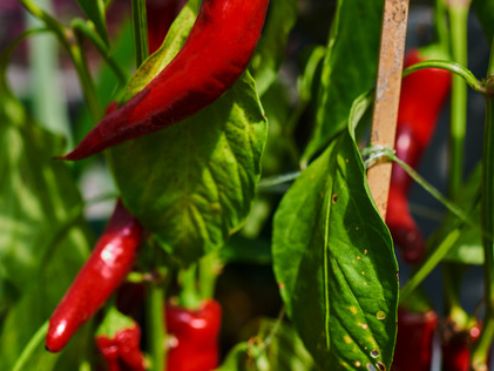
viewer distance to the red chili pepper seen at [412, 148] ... 54.3 cm
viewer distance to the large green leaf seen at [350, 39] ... 43.4 cm
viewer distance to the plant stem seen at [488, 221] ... 40.6 cm
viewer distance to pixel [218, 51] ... 36.5 cm
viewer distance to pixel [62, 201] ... 50.3 cm
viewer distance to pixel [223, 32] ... 36.4 cm
